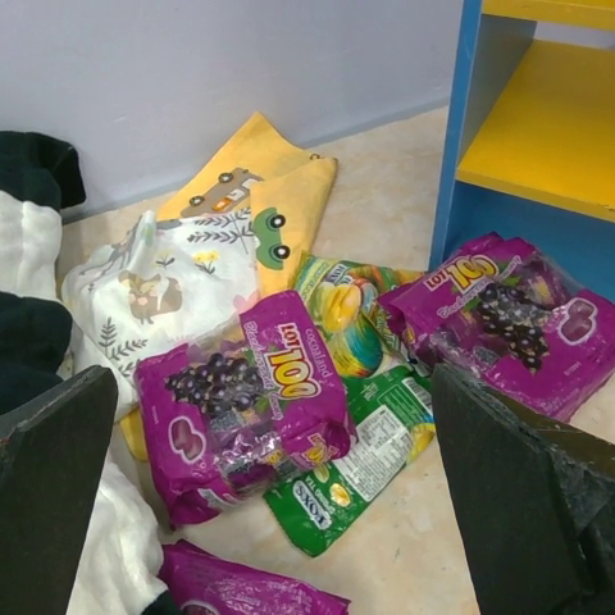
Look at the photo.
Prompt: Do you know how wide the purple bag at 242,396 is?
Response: 6.0 inches

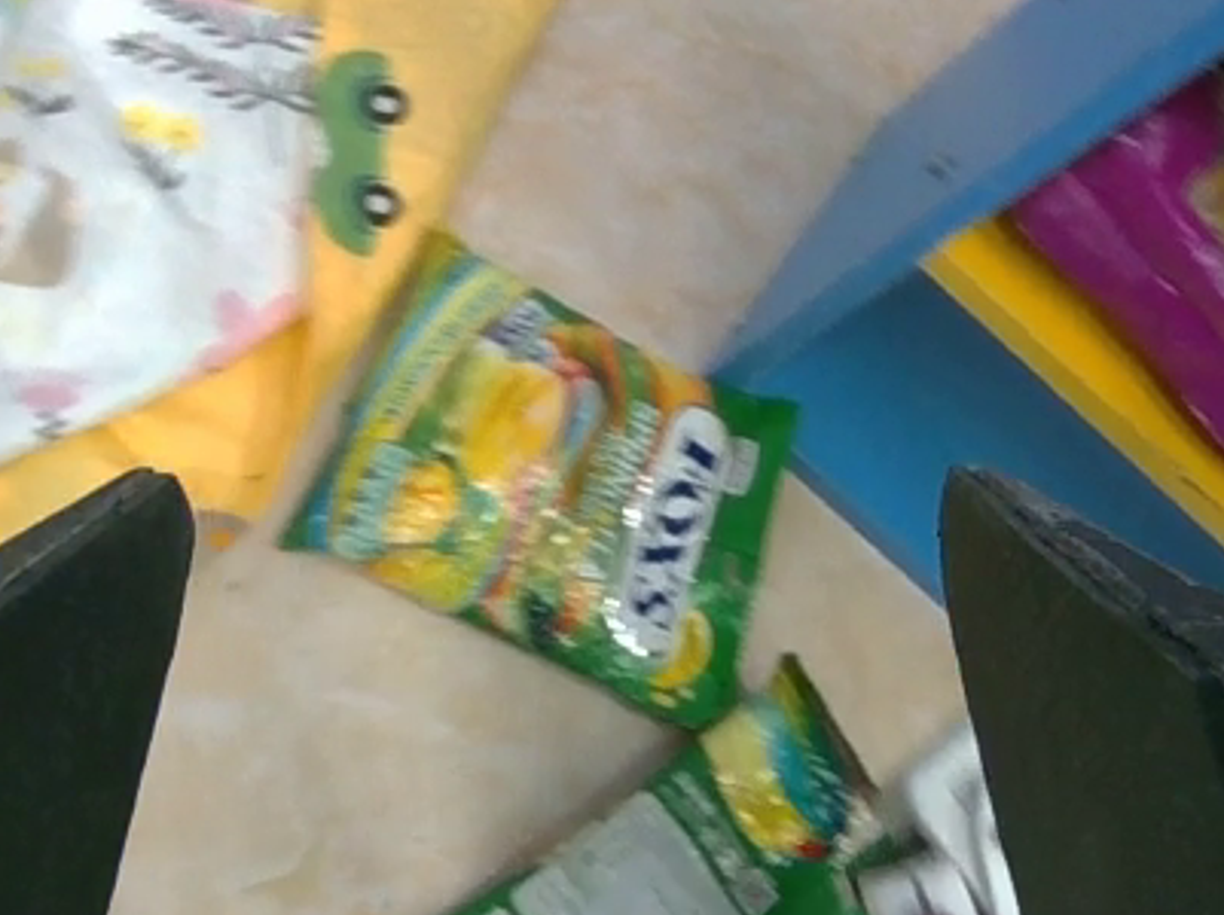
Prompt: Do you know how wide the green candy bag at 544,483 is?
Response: 4.7 inches

